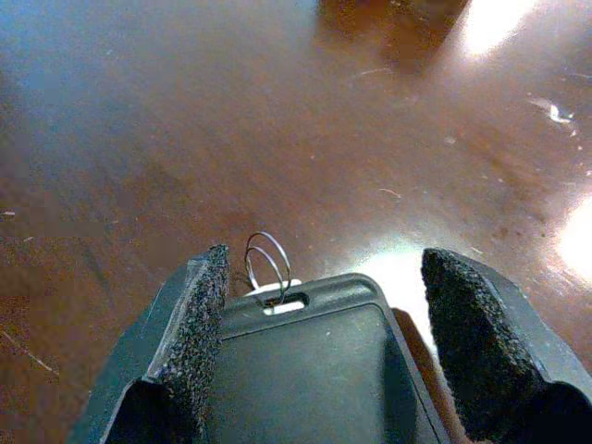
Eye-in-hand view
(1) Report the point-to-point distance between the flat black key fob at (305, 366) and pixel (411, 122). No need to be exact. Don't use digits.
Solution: fourteen centimetres
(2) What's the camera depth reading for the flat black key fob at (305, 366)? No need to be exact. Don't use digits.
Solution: eleven centimetres
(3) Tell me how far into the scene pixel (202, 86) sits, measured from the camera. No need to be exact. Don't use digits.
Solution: nineteen centimetres
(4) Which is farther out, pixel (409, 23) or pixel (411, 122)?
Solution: pixel (409, 23)
